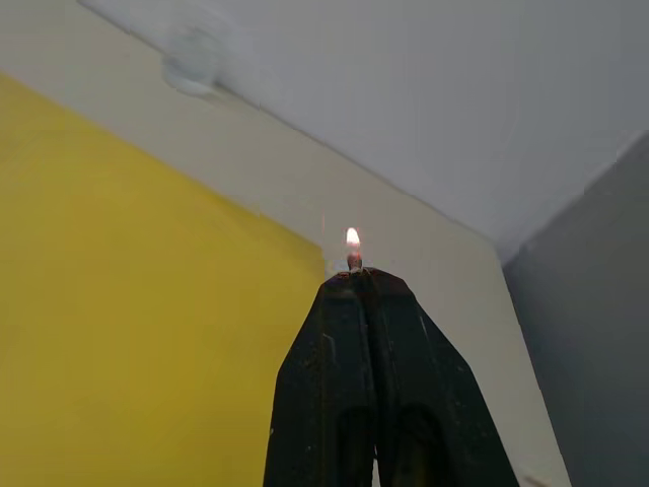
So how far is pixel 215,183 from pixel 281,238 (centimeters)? Close to 8.9 cm.
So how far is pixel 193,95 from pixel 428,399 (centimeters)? Close to 51.9 cm.
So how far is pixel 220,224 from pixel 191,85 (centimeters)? Close to 24.6 cm.
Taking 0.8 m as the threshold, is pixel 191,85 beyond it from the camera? no
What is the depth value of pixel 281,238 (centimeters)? Looks like 38.9 cm.
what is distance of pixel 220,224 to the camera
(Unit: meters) It's roughly 0.360 m from the lens.
